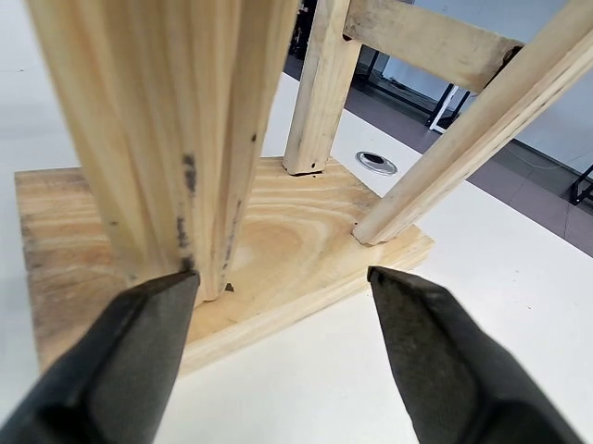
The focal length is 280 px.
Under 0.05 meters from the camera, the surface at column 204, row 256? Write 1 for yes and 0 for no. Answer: 0
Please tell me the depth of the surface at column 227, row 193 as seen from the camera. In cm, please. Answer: 8.7 centimeters
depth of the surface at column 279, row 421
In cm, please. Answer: 13.1 centimeters
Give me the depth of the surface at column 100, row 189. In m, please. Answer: 0.076 meters
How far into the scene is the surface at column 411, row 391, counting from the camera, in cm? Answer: 7.2 centimeters
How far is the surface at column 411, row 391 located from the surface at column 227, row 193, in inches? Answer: 3.0 inches
